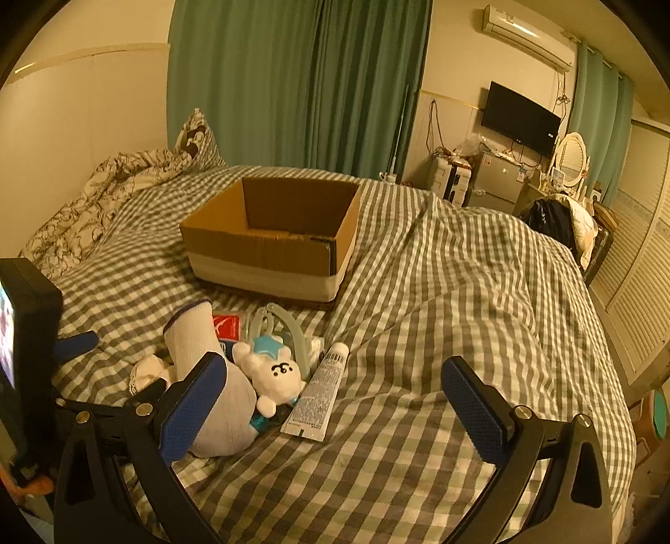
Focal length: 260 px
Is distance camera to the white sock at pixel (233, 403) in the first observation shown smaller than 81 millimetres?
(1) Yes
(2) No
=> (2)
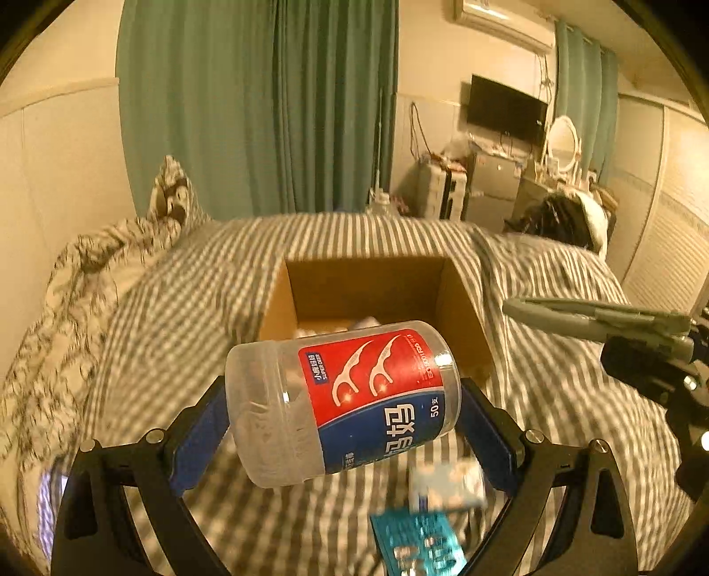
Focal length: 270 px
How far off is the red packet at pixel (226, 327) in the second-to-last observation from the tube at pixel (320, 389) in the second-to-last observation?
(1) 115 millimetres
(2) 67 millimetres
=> (1)
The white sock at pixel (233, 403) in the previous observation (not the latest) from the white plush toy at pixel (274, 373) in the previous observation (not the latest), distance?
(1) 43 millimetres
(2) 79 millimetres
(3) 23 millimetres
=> (1)
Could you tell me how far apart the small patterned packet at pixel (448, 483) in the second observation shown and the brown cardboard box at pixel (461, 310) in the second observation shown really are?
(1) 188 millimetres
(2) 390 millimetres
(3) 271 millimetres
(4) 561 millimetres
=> (1)
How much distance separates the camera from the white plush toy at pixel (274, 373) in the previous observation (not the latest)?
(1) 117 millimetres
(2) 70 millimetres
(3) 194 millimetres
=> (3)
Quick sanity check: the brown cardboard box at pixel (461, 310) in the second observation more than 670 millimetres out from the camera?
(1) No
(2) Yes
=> (1)
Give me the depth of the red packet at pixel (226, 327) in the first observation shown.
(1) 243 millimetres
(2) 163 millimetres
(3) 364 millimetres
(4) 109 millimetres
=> (1)
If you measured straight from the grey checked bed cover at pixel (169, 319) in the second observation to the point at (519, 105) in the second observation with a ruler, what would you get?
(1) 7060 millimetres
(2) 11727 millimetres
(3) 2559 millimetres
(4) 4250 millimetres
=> (3)
